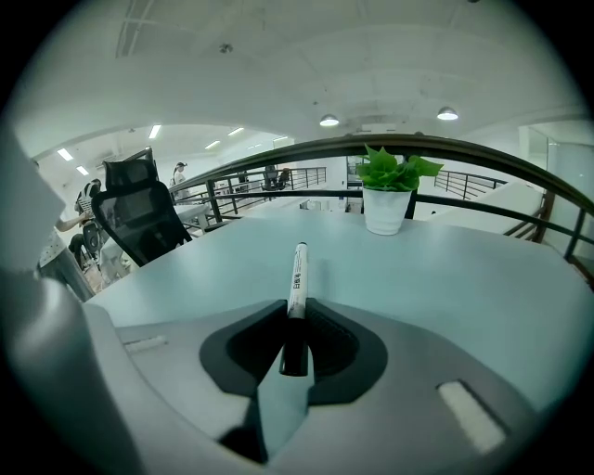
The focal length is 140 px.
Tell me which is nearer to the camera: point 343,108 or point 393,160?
point 393,160

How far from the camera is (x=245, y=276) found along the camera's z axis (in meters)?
0.215

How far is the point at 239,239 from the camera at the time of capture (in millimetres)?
341

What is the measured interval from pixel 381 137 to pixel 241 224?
0.590 m

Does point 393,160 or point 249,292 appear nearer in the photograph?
point 249,292

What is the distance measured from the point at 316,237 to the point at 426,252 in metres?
0.227

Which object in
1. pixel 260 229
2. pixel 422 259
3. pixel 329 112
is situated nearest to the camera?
pixel 422 259

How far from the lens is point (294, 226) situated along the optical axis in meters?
0.382

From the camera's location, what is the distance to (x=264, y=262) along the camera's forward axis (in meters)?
0.246

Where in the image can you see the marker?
(297, 278)

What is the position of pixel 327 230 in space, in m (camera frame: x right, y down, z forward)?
(0.072, -0.002, 0.341)

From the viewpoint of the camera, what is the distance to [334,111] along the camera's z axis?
4155 millimetres

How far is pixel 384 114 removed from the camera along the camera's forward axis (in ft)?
12.943

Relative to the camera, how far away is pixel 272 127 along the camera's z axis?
3710 mm

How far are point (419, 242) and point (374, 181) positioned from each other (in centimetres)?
16.2

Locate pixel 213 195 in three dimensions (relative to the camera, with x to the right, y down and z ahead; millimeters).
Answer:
(-765, -325, 1140)

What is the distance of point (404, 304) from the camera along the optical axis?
5.22 inches

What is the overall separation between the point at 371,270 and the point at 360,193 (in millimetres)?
467
